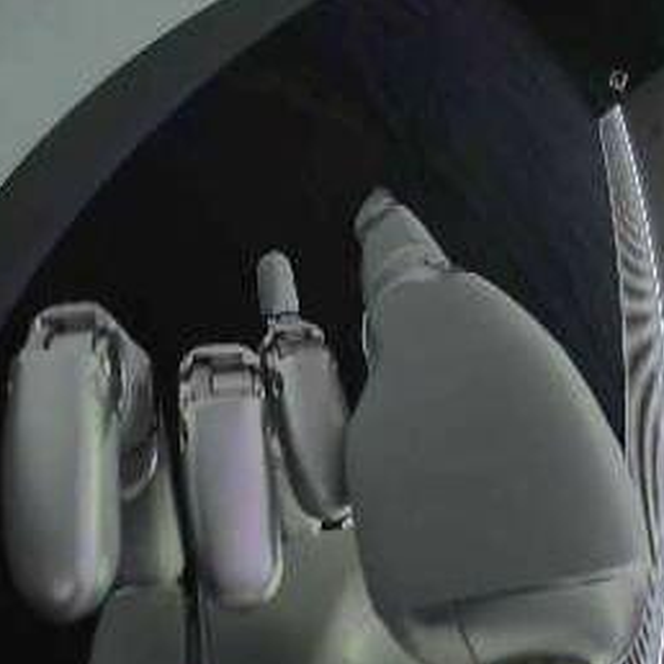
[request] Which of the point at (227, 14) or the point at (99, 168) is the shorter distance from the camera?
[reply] point at (99, 168)
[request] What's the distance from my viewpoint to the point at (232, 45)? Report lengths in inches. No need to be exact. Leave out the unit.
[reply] 13
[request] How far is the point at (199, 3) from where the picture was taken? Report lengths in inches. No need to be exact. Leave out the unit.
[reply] 8
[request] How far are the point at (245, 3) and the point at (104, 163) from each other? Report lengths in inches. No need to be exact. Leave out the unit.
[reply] 8
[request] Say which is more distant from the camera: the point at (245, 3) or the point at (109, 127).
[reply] point at (245, 3)
